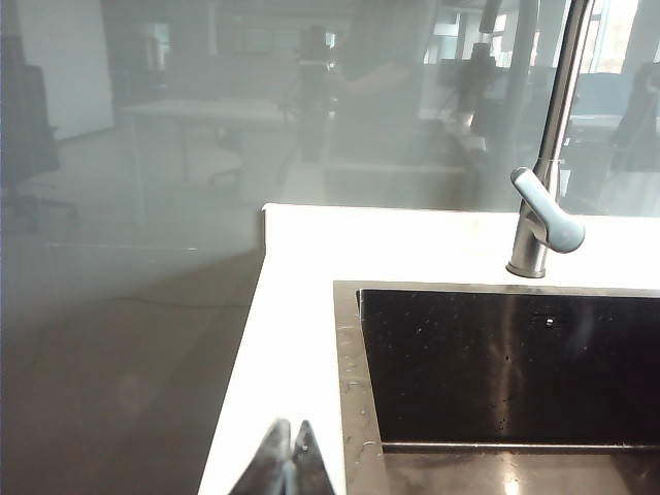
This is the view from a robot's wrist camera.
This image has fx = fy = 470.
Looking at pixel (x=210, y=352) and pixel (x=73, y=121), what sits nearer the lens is pixel (x=73, y=121).
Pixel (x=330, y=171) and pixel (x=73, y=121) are thirteen inches apart.
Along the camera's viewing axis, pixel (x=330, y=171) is twenty-four inches out.
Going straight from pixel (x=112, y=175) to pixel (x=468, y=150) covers eighteen inches.
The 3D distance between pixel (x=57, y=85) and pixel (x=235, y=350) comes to seventeen inches.
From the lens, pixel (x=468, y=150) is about twenty-four inches away.
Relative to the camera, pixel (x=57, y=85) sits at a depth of twenty-two inches.
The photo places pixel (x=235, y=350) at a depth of twenty-eight inches.
